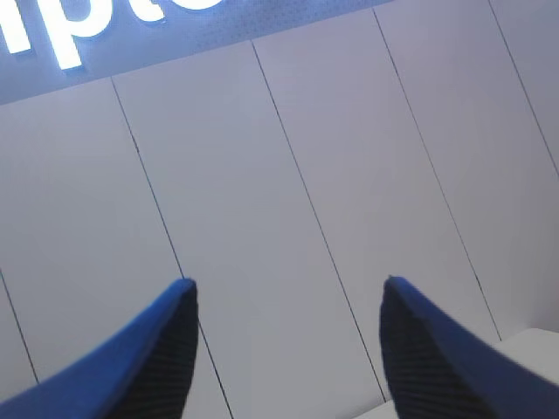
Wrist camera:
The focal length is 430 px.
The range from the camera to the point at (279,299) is 113 cm.
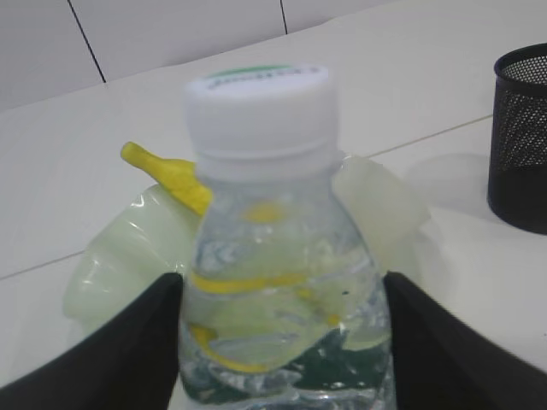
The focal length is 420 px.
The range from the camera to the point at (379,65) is 61 cm.
